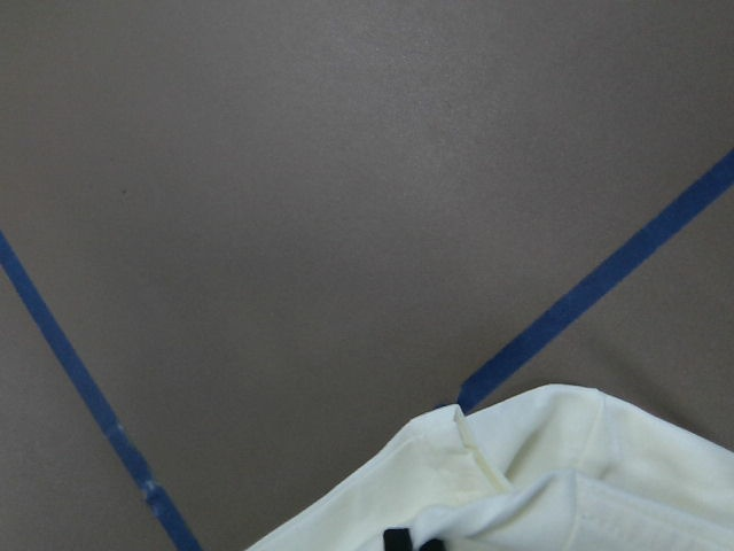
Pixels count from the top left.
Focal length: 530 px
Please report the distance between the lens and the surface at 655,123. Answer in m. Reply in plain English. The surface at 655,123 has a depth from the camera of 0.215 meters.
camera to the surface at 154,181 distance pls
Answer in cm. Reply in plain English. Looking through the camera, the surface at 154,181 is about 27.1 centimeters away.
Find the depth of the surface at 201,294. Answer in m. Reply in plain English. Along the camera's viewing axis, the surface at 201,294 is 0.254 meters out.
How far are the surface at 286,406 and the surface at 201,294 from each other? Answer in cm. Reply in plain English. The vector from the surface at 286,406 to the surface at 201,294 has a length of 6.8 centimeters.
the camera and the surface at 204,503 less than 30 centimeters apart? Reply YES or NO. YES.
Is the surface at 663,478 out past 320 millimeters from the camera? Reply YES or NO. NO.
